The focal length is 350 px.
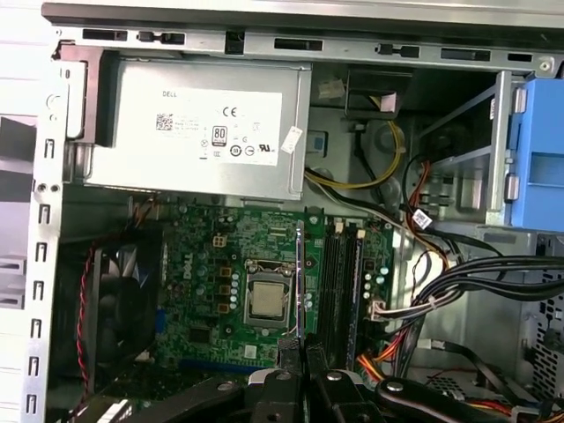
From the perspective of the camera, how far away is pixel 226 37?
19.6 cm

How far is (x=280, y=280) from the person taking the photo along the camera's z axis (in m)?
0.344

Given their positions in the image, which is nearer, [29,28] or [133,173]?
[133,173]

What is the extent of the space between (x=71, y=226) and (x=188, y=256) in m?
0.148

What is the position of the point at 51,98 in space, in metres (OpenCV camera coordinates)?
(-0.131, -0.067, 0.199)

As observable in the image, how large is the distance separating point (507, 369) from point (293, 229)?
0.852ft

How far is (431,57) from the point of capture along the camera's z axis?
190 mm

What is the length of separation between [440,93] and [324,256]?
0.561 feet

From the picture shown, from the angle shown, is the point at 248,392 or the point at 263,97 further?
the point at 263,97

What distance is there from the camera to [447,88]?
23.6cm

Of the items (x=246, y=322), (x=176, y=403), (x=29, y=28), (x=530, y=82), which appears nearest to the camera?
(x=176, y=403)

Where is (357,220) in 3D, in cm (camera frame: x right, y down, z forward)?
(7.5, 0.5, 34.3)

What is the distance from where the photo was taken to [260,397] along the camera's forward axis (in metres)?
0.097

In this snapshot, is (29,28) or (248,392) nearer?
(248,392)

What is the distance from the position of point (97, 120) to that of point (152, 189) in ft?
0.165

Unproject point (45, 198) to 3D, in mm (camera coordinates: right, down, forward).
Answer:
(-135, -9, 200)

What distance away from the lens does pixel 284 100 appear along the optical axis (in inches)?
8.03

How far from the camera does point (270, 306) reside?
1.126ft

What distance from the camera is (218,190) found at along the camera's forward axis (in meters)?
0.208

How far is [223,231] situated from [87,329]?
16.1cm

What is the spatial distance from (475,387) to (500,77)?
0.273 meters

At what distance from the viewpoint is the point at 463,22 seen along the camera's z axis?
177 millimetres

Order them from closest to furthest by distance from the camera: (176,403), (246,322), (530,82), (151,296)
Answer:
(176,403) < (530,82) < (151,296) < (246,322)
